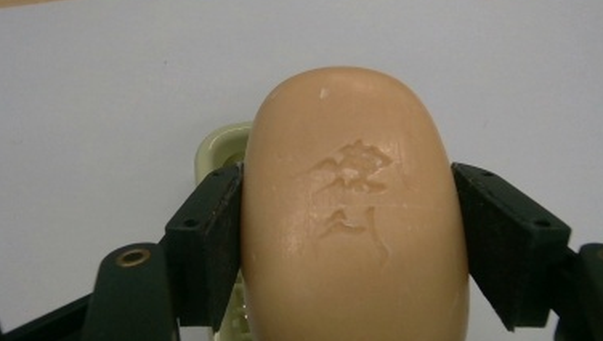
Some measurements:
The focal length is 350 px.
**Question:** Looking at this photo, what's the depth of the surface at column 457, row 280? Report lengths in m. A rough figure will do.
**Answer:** Estimated at 0.08 meters.

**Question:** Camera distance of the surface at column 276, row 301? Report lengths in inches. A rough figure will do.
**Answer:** It's 3 inches away.

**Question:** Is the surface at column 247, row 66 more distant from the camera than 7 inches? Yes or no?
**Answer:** yes

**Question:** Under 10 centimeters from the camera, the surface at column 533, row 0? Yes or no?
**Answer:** no

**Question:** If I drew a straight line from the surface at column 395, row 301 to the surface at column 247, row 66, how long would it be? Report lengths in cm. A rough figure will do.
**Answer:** My estimate is 20 centimeters.

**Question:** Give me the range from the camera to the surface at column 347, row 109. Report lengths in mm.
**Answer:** Somewhere near 87 millimeters.

